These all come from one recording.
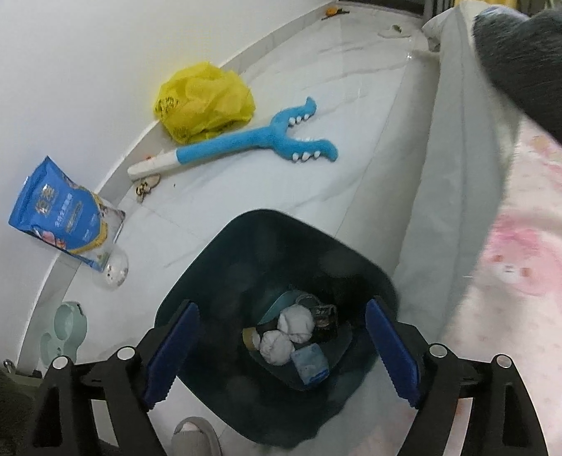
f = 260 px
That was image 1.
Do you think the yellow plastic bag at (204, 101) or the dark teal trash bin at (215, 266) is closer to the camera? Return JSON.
{"result": "dark teal trash bin"}
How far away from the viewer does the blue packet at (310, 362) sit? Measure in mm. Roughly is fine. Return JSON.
{"result_mm": 426}
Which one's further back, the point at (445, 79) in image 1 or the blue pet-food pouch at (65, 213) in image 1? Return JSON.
{"result": "blue pet-food pouch at (65, 213) in image 1"}
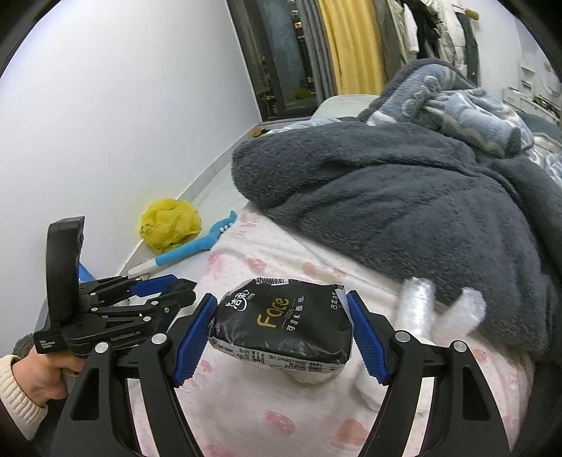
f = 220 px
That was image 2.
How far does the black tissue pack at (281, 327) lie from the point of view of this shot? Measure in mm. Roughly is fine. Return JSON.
{"result_mm": 94}
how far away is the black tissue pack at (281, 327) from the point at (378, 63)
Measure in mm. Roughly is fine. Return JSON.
{"result_mm": 1940}
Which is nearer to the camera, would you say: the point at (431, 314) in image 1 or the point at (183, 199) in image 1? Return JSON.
{"result": "point at (431, 314) in image 1"}
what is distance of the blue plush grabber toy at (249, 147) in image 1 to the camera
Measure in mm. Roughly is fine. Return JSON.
{"result_mm": 729}
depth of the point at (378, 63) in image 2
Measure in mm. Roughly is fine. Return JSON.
{"result_mm": 1167}
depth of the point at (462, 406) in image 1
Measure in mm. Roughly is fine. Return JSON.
{"result_mm": 69}
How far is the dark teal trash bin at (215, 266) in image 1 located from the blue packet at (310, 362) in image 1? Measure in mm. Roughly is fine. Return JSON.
{"result_mm": 270}
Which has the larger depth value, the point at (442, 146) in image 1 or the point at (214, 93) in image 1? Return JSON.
{"result": "point at (214, 93) in image 1"}
